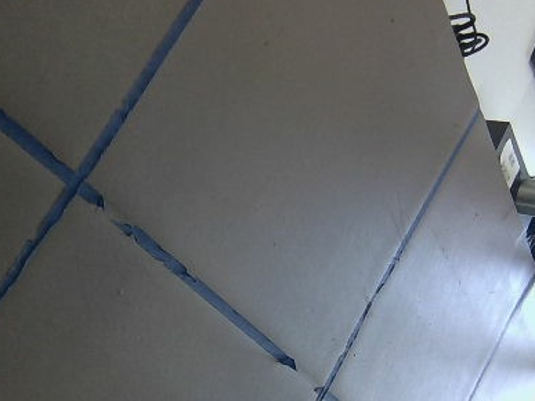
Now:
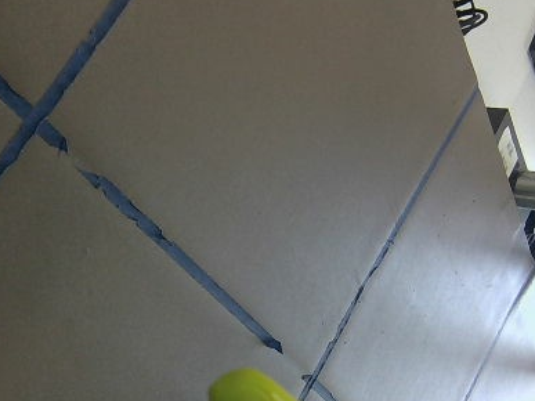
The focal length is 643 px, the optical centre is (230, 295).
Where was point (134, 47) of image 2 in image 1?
[161, 108]
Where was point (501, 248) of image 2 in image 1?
[502, 256]
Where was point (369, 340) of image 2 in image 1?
[377, 352]
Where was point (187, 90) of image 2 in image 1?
[208, 141]
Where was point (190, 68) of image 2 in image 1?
[210, 121]
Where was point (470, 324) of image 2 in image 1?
[474, 329]
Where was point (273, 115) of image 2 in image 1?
[286, 155]
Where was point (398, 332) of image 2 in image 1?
[405, 342]
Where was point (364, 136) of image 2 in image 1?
[371, 165]
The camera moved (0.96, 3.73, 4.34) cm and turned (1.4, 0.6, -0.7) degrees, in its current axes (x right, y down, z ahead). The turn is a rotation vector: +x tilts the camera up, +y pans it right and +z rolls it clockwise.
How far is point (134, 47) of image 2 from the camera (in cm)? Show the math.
In image 1: (161, 108)
Lens distortion: small
Without the rotation = (161, 108) rotated by (-1.4, -0.6, 0.7) degrees = (157, 124)
Shift in y = 124 - 47 = 77 px
Pixels from centre = 124 - 295 = -171 px
Depth = (focal length * move down - pixels from centre * move ahead) / shift = (643 * 3.73 - (-171) * 4.34) / 77 = (2398.39 - (-742.14)) / 77 = 3140.53 / 77 = 40.8 cm
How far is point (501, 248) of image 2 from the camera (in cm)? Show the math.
In image 1: (502, 256)
Lens distortion: small
Without the rotation = (502, 256) rotated by (-1.4, -0.6, 0.7) degrees = (494, 275)
Shift in y = 275 - 248 = 27 px
Pixels from centre = 275 - 295 = -20 px
Depth = (focal length * move down - pixels from centre * move ahead) / shift = (643 * 3.73 - (-20) * 4.34) / 27 = (2398.39 - (-86.8)) / 27 = 2485.19 / 27 = 92.0 cm
